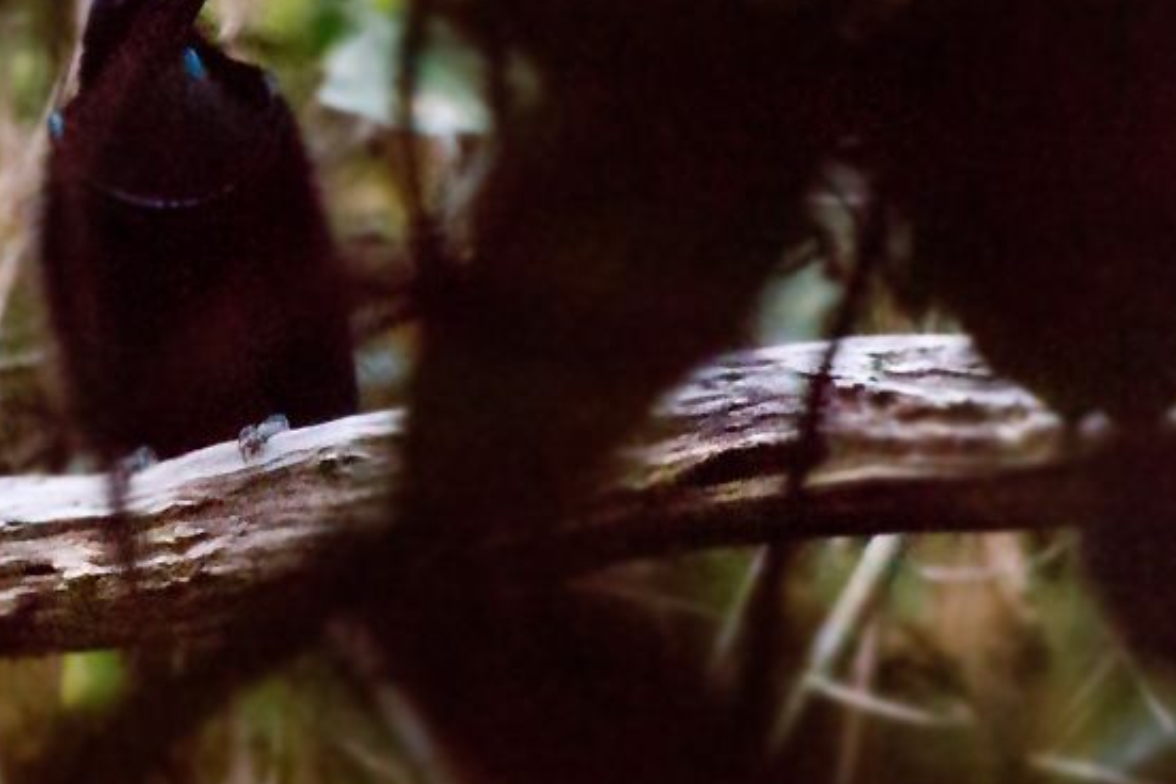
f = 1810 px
the dry stick @ <840, 625> width, estimated (mm) = 11
estimated depth of the dry stick @ <840, 625> (mm) = 626
3D distance between the dry stick @ <840, 625> and the bird @ <186, 231> (mm) = 267
